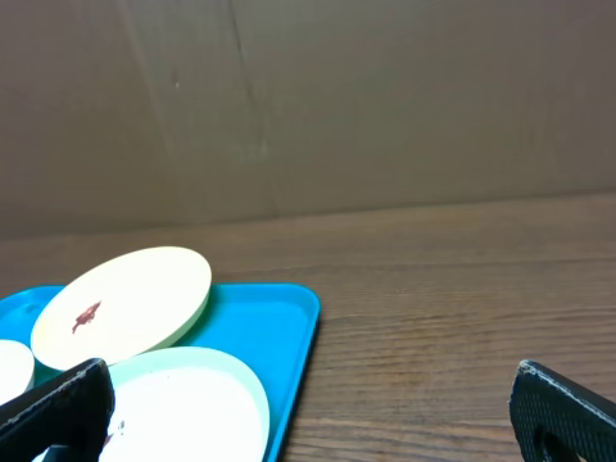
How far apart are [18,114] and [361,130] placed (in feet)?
1.74

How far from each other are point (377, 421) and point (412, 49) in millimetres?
422

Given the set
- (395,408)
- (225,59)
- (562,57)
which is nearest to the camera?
(395,408)

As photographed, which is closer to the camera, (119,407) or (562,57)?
(119,407)

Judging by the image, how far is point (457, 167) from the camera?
1.869 feet

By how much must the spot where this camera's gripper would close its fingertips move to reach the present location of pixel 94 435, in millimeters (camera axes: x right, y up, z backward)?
(-46, -9, 7)

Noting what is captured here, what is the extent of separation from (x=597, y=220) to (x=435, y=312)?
265mm

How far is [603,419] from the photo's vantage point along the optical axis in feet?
0.22

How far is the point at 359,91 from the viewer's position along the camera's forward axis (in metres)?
0.54

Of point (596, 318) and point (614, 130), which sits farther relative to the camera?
point (614, 130)

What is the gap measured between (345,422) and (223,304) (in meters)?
0.20

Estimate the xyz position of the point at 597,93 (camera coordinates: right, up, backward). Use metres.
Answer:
(0.349, 0.166, -0.495)

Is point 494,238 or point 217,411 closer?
point 217,411

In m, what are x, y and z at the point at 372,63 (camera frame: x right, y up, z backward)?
(0.082, 0.211, -0.522)

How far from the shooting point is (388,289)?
0.44 m

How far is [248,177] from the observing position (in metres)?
0.63

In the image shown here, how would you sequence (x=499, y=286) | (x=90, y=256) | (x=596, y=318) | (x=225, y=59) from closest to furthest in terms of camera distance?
(x=596, y=318), (x=499, y=286), (x=225, y=59), (x=90, y=256)

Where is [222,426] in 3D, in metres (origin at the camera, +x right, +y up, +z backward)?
(-0.062, -0.143, -0.304)

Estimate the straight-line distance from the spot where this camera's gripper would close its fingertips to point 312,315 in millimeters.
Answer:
306

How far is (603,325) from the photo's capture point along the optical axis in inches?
13.52

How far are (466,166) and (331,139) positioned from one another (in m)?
0.19

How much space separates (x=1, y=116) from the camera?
0.65 meters

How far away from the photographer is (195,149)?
623mm

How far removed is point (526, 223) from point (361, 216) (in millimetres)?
217

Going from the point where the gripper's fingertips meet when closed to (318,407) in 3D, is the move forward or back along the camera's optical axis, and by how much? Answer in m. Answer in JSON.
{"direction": "forward", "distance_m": 0.222}

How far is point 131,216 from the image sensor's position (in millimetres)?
703

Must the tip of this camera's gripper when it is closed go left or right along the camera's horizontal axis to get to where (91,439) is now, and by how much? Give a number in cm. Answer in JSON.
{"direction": "left", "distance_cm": 4.6}
